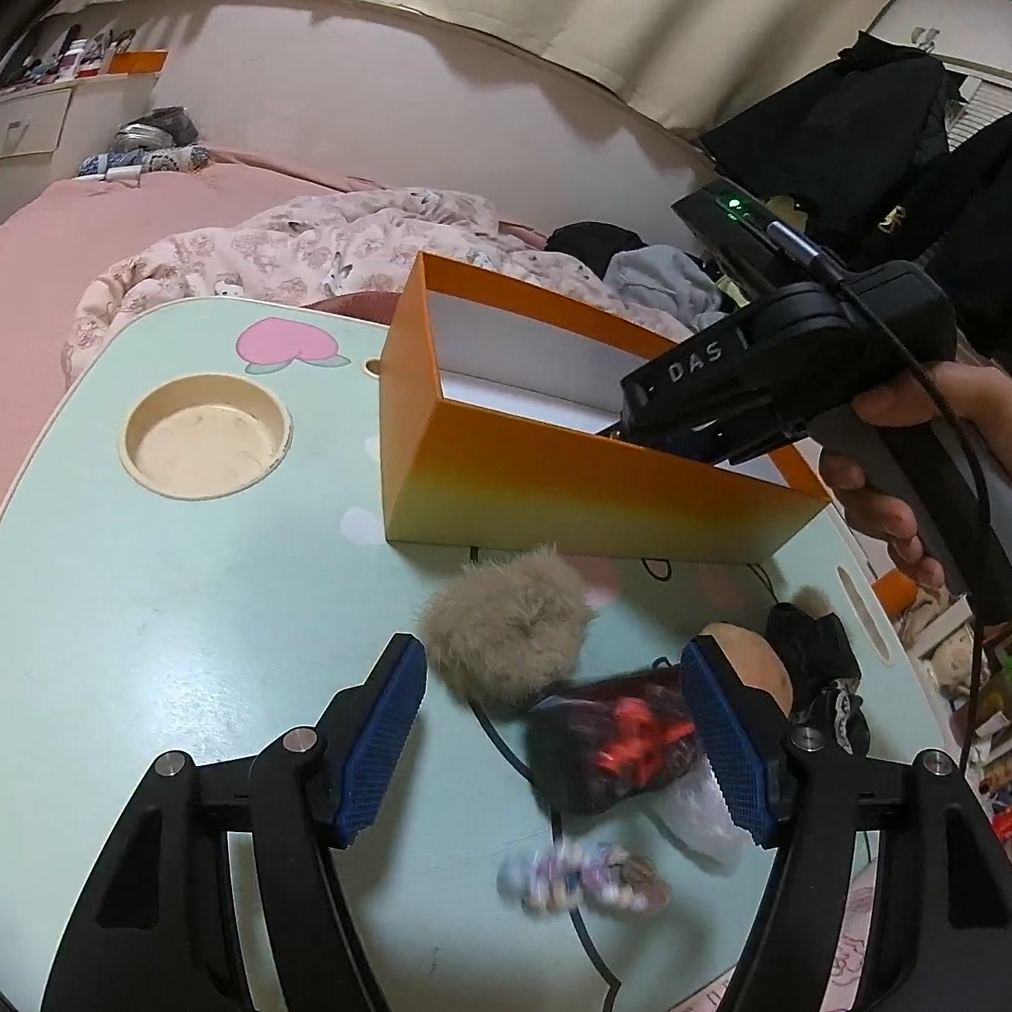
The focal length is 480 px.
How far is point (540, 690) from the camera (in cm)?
14.5
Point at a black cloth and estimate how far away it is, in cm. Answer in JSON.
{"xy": [593, 244], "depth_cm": 120.2}
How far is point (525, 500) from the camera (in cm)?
17.8
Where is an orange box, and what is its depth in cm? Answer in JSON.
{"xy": [503, 374], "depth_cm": 27.8}
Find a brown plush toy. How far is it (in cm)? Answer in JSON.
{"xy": [745, 648], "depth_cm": 18.1}
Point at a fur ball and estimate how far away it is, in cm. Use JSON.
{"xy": [503, 630], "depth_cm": 14.4}
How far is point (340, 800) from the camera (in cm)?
6.2
